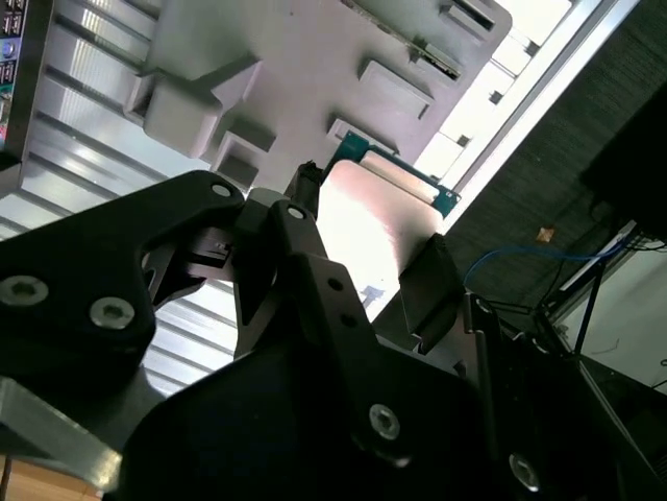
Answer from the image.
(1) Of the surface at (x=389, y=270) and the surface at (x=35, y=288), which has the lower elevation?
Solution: surface at (x=389, y=270)
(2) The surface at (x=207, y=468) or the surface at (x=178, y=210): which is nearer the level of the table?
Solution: surface at (x=178, y=210)
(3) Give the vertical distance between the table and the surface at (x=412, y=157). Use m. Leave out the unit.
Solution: 0.000
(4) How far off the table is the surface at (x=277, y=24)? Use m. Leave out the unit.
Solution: 0.000
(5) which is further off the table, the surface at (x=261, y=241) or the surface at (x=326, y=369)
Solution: surface at (x=326, y=369)
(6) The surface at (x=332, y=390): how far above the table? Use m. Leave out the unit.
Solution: 0.277
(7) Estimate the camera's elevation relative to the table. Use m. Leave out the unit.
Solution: 0.324
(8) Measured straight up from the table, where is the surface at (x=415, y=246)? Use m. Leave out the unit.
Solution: 0.191
